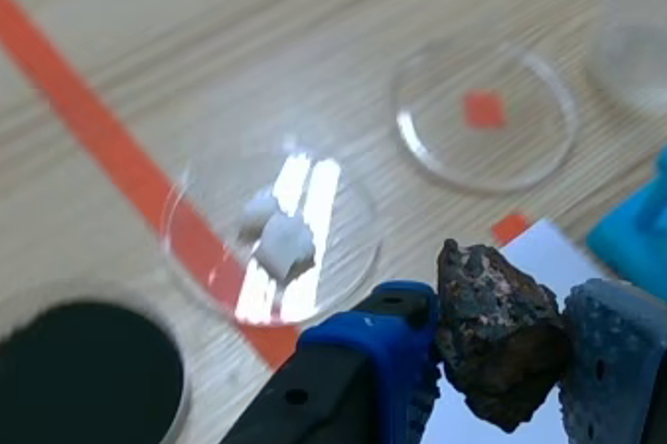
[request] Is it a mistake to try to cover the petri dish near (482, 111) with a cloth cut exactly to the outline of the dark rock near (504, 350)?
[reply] Yes
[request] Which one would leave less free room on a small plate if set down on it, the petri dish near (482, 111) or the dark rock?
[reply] The petri dish
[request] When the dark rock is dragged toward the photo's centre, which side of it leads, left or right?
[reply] Left
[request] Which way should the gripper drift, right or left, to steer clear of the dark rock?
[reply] Left
